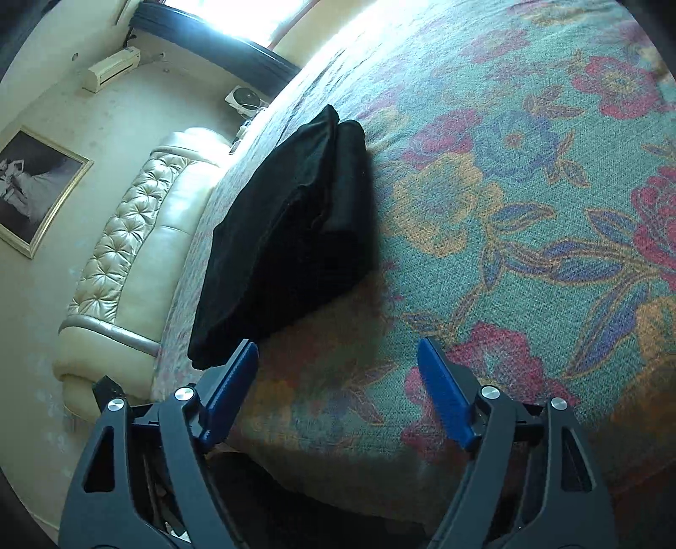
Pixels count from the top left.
Quick one: the surface at (532, 398) or the surface at (435, 267), which is farther out from the camera?
[A] the surface at (532, 398)
[B] the surface at (435, 267)
-> B
Work out how far the surface at (386, 159) is from the camera's viewpoint.
[A] 9.0 centimetres
[B] 6.0 centimetres
[C] 19.9 centimetres
[D] 13.4 centimetres
-> C
Checking: how far is the surface at (429, 61) from my camera right now?
[A] 20.6 centimetres
[B] 11.6 centimetres
-> A
Checking: how far is the surface at (431, 240) from my camera right now?
[A] 19.7 centimetres
[B] 9.9 centimetres
[C] 14.0 centimetres
-> C
What's the depth to the surface at (521, 332)?
[A] 3.5 centimetres
[B] 8.5 centimetres
[C] 5.4 centimetres
-> B
How much is the distance from the surface at (386, 159) to the surface at (435, 267)?
[A] 21.3 centimetres
[B] 11.5 centimetres
-> B
Quick sanity check: the surface at (326, 463) more than 30 centimetres out from the camera?
[A] Yes
[B] No
-> B
how far is it the surface at (326, 463) to the surface at (521, 332)
[A] 9.4 centimetres
[B] 13.5 centimetres
[C] 4.5 centimetres
[D] 6.5 centimetres
-> B
